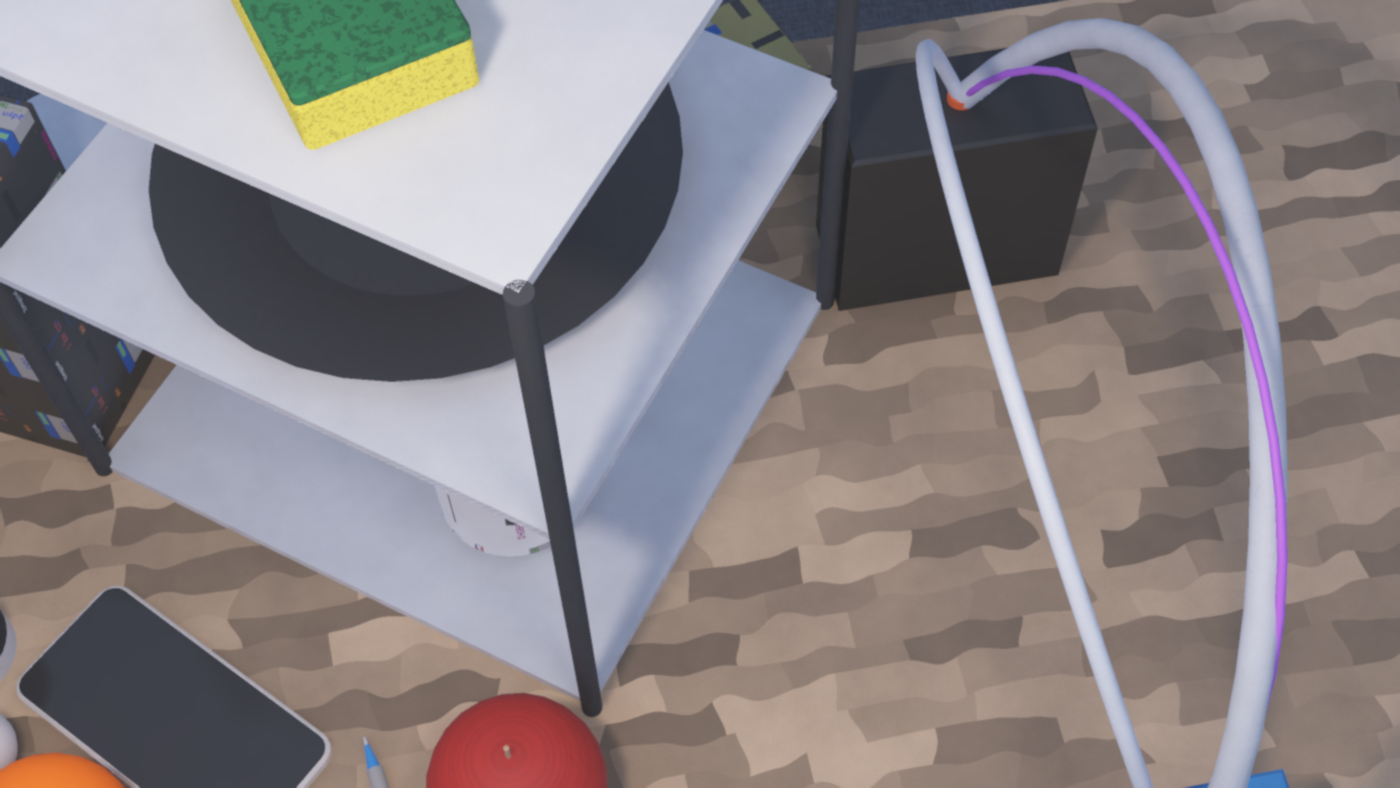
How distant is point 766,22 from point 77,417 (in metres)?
0.43

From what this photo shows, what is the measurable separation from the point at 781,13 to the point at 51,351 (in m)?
1.42

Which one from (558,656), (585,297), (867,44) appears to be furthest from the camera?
(867,44)

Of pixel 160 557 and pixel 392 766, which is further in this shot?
pixel 160 557

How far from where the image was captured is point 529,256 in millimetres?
618

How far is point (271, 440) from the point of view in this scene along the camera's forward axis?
1.00m

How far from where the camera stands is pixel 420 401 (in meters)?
0.80

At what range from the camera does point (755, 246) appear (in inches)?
42.13

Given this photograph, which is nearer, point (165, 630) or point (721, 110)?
point (721, 110)

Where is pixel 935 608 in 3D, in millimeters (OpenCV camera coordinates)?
(120, 109, 955)

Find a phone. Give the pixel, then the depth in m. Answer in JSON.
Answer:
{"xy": [166, 705], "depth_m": 0.926}

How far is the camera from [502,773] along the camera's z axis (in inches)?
32.85

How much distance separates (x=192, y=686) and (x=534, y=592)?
175 millimetres

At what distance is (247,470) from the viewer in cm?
99.5

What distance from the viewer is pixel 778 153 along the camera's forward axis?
2.844 ft

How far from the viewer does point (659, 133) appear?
33.68 inches

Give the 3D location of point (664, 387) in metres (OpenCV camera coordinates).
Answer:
(-0.019, -0.004, 1.017)

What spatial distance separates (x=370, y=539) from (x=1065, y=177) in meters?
0.41
